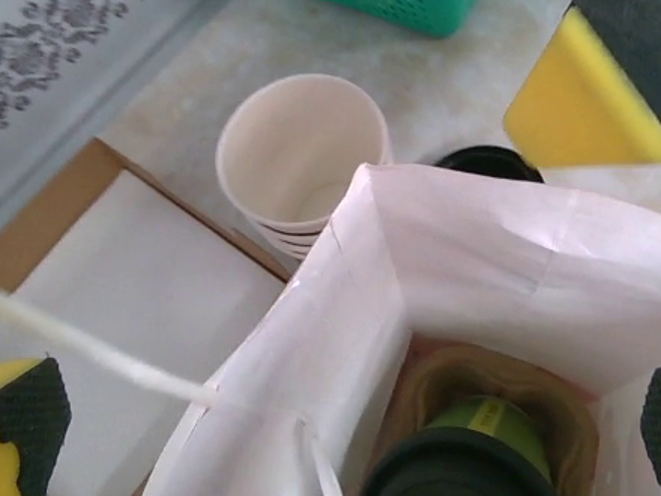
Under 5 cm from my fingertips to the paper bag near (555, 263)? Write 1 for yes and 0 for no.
0
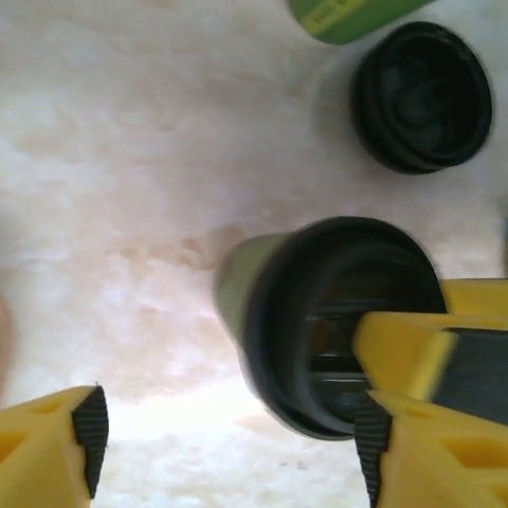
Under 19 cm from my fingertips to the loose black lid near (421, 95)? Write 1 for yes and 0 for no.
0
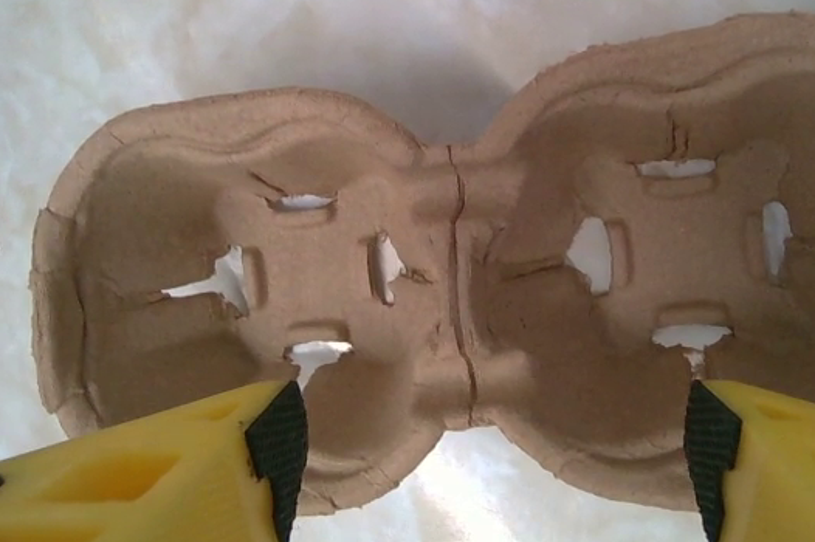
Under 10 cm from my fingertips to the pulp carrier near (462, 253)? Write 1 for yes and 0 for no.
1
